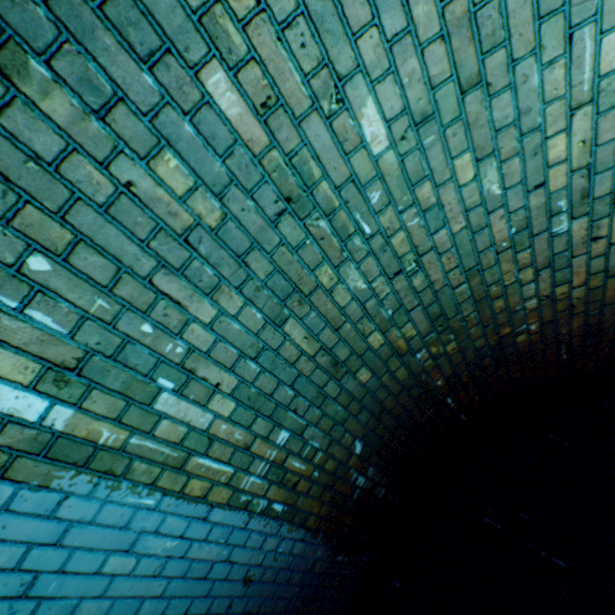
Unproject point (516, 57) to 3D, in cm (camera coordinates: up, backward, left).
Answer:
(87, -147, -73)

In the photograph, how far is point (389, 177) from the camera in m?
1.67

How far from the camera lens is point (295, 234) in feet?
5.33

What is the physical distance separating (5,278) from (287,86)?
1003mm

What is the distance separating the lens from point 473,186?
1.83m

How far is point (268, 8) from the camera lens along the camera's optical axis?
1174 mm

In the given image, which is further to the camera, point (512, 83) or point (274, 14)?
point (512, 83)

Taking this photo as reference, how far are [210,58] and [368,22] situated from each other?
1.66ft

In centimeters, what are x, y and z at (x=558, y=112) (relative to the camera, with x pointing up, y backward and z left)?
(76, -164, -99)

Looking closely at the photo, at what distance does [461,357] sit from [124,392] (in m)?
2.26

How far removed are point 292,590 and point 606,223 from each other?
2.86 meters

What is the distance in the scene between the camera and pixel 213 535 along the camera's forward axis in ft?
6.12

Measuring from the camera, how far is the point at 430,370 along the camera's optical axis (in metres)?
2.74

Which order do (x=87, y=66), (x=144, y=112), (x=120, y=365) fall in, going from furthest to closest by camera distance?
(x=120, y=365), (x=144, y=112), (x=87, y=66)

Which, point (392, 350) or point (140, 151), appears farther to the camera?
point (392, 350)

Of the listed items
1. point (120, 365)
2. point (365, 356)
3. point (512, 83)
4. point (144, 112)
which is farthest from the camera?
point (365, 356)

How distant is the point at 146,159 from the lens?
1208 millimetres

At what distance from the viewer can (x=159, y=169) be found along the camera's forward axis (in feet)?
4.06

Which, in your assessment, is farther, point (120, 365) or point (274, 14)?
point (120, 365)

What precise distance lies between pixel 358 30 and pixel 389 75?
181 mm

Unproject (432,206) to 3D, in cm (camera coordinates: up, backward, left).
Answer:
(45, -184, -56)

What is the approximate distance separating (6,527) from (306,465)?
1465mm

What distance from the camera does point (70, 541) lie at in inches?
53.1
